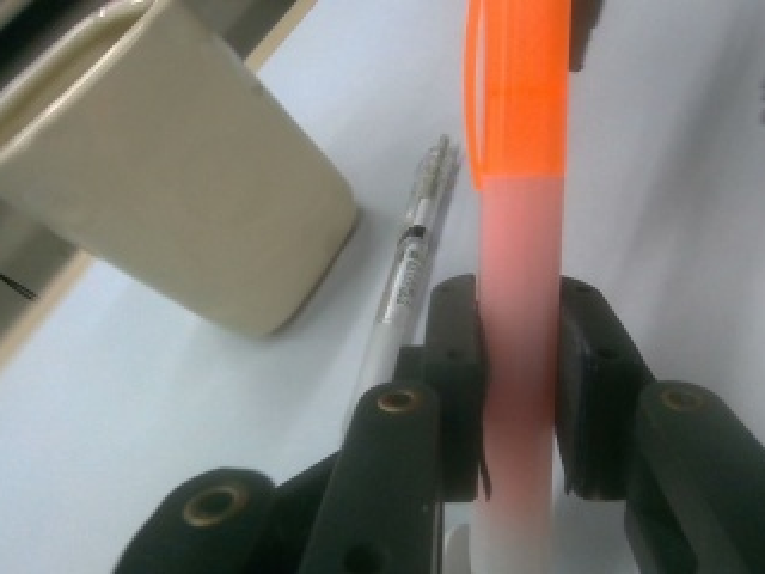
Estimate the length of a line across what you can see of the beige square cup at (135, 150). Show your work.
Real span ≈ 13.1 cm
Edges: (42, 57), (294, 309)
Apparent span = √((294 - 42)² + (309 - 57)²) = 356 px
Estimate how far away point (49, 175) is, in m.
0.14
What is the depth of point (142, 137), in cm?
15.3
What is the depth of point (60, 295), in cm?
38.9
